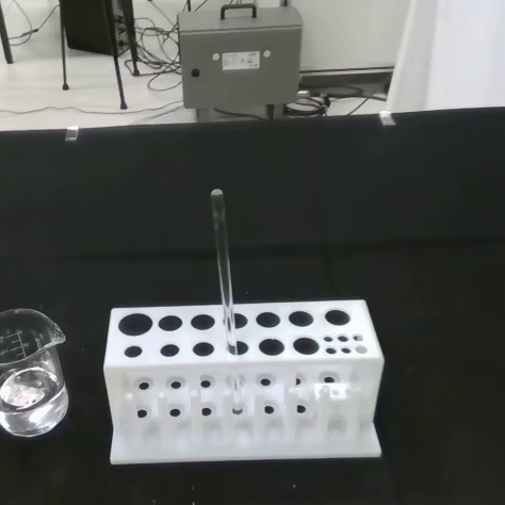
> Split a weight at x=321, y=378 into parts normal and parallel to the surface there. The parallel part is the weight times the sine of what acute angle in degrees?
82
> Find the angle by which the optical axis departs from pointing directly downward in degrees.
52
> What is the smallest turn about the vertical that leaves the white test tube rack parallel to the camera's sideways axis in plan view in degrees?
5
